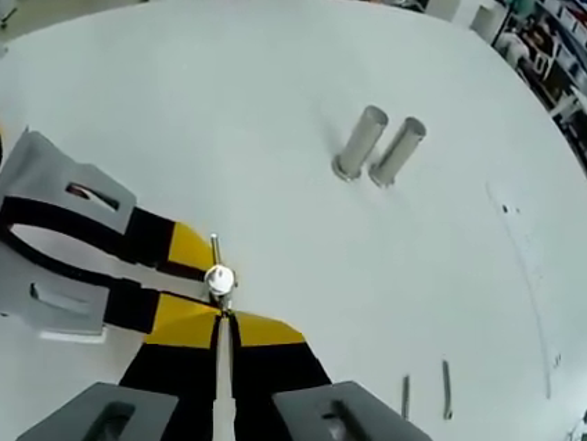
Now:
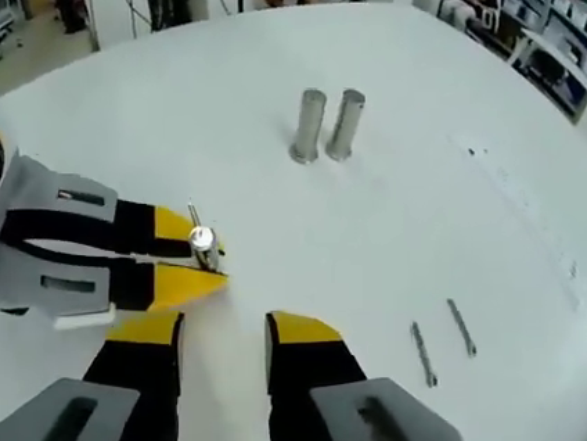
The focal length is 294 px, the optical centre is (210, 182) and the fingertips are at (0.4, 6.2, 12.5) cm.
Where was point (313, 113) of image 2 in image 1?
[369, 132]
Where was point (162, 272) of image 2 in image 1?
[167, 302]
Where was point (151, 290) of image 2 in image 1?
[151, 319]
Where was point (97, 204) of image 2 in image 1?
[111, 206]
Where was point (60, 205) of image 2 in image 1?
[67, 202]
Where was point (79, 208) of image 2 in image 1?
[88, 210]
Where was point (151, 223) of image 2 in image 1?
[167, 243]
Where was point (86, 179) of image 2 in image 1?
[103, 174]
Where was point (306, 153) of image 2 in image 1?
[349, 170]
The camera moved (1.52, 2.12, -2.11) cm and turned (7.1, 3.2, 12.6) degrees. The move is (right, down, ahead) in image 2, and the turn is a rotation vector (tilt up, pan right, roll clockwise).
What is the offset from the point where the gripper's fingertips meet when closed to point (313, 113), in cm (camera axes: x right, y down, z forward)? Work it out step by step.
In image 1: (369, 132)
Lens distortion: too large to triangulate
Depth by eye ≈ 21.6 cm
Right of the camera ≈ 8.1 cm
Down from the camera ≈ -5.4 cm
Offset = (right, down, depth) - fingertips = (8.1, -5.4, 21.6) - (0.4, 6.2, 12.5) = (7.7, -11.6, 9.1) cm
Between the fingers? no
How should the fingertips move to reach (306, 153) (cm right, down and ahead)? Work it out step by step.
In image 1: (349, 170)
Lens distortion: small
With the camera's turn undone = (349, 170) rotated by (-7.1, -3.2, -12.6) degrees = (327, 179)
Shift in y = 179 - 153 = 26 px
Pixels from centre = 179 - 182 = -3 px
Depth = (focal length × move down - pixels from centre × move ahead) / shift = (294 × 2.12 - (-3) × (-2.11)) / 26 = (623.28 - 6.33) / 26 = 616.95 / 26 = 23.7 cm
Right of the camera ≈ 8.1 cm
Down from the camera ≈ -2.5 cm
Offset = (right, down, depth) - fingertips = (8.1, -2.5, 23.7) - (0.4, 6.2, 12.5) = (7.7, -8.7, 11.2) cm
Between the fingers? no
